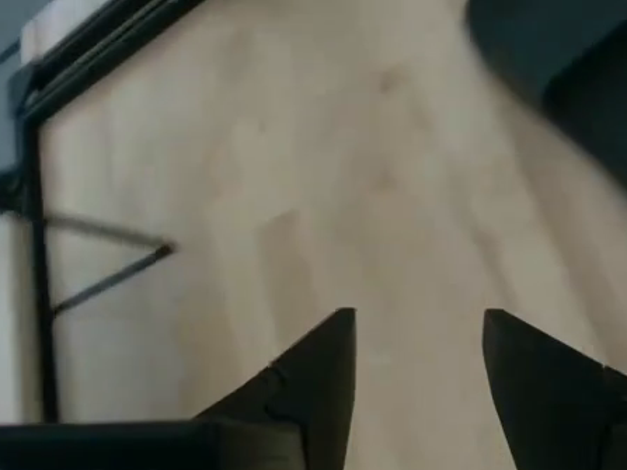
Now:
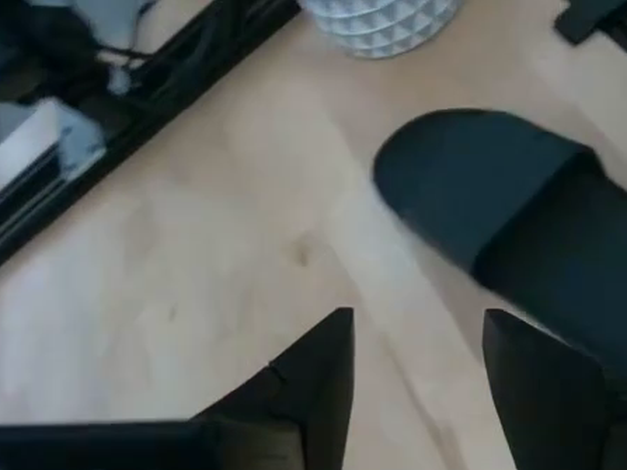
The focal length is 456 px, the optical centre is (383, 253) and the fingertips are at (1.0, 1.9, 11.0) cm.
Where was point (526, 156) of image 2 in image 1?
[607, 0]
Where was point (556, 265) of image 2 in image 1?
[612, 104]
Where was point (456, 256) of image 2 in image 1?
[527, 90]
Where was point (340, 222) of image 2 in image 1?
[427, 60]
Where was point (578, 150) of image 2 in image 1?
out of view
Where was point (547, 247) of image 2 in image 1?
[608, 88]
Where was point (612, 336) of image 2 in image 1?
out of view
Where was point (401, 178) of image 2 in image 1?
[490, 18]
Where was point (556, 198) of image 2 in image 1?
[624, 45]
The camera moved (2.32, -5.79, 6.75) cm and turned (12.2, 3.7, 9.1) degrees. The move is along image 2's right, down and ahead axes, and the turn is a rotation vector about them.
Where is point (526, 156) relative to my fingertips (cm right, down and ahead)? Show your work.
In image 1: (607, 0)
Lens distortion: small
With the camera's turn undone = (607, 0) rotated by (-12.2, -3.7, -9.1) degrees = (523, 94)
Disparity in y = 94 - 156 = -62 px
Pixels from centre = 94 - 253 = -159 px
Depth = (focal length * move down - pixels from centre * move ahead) / disparity = (456 * (-5.79) - (-159) * 6.75) / (-62) = (-2640.24 - (-1073.25)) / (-62) = -1566.99 / (-62) = 25.3 cm
Right of the camera = (x - centre x) * depth / focal length = (526 - 383) * 25.3 / 456 = 7.9 cm
Down from the camera = (y - centre y) * depth / focal length = (156 - 253) * 25.3 / 456 = -5.4 cm
From the fingertips = (right, down, depth) - fingertips = (7.9, -5.4, 25.3) - (1.0, 1.9, 11.0) = (6.9, -7.3, 14.3) cm
Between the fingers? no
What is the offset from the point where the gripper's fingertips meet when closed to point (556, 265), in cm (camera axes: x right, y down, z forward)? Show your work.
In image 1: (612, 104)
Lens distortion: small
With the camera's turn undone = (612, 104) rotated by (-12.2, -3.7, -9.1) degrees = (549, 179)
Disparity in y = 179 - 265 = -86 px
Pixels from centre = 179 - 253 = -74 px
Depth = (focal length * move down - pixels from centre * move ahead) / disparity = (456 * (-5.79) - (-74) * 6.75) / (-86) = (-2640.24 - (-499.5)) / (-86) = -2140.74 / (-86) = 24.9 cm
Right of the camera = (x - centre x) * depth / focal length = (556 - 383) * 24.9 / 456 = 9.4 cm
Down from the camera = (y - centre y) * depth / focal length = (265 - 253) * 24.9 / 456 = 0.7 cm
From the fingertips = (right, down, depth) - fingertips = (9.4, 0.7, 24.9) - (1.0, 1.9, 11.0) = (8.4, -1.2, 13.9) cm
Between the fingers? no
